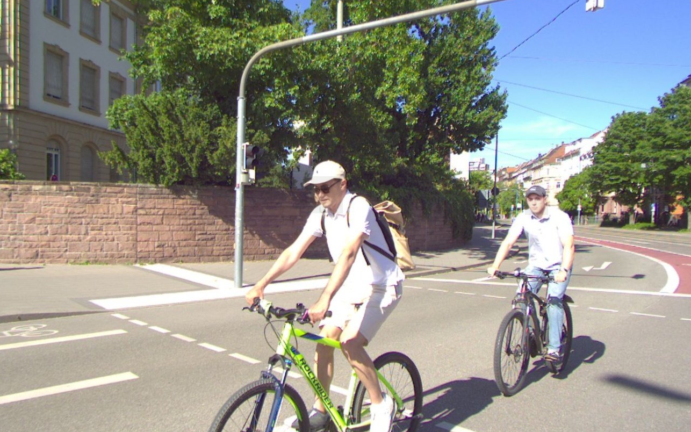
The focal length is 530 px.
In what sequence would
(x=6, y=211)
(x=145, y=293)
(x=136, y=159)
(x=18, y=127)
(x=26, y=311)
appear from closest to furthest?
(x=26, y=311), (x=145, y=293), (x=6, y=211), (x=136, y=159), (x=18, y=127)

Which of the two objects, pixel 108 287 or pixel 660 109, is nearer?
pixel 108 287

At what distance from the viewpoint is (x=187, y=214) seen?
626 inches

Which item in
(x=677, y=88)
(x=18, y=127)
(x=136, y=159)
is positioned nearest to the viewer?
(x=136, y=159)

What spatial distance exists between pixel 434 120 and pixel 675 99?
40.6 metres

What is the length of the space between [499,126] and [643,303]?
83.9 ft

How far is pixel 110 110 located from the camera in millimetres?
16315

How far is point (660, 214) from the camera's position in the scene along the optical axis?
84508mm

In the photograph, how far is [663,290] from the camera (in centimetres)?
1276

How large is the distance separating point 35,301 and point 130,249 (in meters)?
6.49

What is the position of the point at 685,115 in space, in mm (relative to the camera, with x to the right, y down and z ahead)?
(35184, -10115, 60972)

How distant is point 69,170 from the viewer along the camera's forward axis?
2859cm

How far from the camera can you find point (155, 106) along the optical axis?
1550 centimetres

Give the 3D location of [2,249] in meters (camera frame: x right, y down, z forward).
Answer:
(-9.49, 0.89, 13.69)

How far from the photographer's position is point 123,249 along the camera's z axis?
15.0 metres

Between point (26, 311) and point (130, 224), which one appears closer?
point (26, 311)

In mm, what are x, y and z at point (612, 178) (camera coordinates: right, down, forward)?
(35105, -4804, 76335)

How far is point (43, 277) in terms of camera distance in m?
11.5

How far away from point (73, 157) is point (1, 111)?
5.03 m

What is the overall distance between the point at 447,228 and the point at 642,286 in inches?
503

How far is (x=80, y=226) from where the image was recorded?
47.5ft

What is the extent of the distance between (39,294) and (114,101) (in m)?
8.95

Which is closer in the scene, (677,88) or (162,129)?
(162,129)
